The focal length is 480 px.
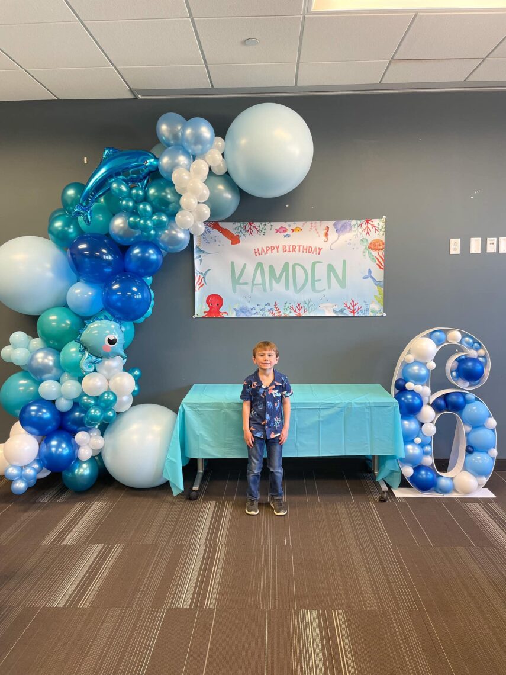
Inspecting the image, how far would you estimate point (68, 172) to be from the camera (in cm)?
340

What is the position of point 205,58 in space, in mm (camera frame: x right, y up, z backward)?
(-272, 1597, -2764)

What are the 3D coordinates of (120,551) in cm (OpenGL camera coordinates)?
(-67, -109, -245)

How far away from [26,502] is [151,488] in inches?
30.2

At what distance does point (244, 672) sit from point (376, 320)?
2.35 meters

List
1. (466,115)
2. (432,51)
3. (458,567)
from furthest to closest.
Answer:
(466,115)
(432,51)
(458,567)

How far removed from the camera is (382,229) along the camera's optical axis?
336cm

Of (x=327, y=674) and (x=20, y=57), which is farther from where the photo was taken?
(x=20, y=57)

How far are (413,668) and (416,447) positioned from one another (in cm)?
148

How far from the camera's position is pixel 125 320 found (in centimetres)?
295

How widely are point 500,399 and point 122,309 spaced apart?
2699 mm

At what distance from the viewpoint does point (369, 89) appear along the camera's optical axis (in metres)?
3.21

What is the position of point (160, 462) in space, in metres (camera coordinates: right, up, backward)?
(-0.58, -0.78, -3.01)

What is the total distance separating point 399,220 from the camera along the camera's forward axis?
3.37 metres

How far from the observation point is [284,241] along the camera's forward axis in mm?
3371

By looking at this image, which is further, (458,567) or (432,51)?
(432,51)

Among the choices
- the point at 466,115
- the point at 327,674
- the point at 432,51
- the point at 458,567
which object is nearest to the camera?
the point at 327,674

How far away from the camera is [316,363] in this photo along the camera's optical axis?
11.4 feet

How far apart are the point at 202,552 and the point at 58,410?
50.2 inches

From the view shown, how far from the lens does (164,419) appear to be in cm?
310

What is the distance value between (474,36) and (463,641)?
2.86 meters

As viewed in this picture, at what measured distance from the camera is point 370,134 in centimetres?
331

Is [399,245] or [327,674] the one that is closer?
[327,674]
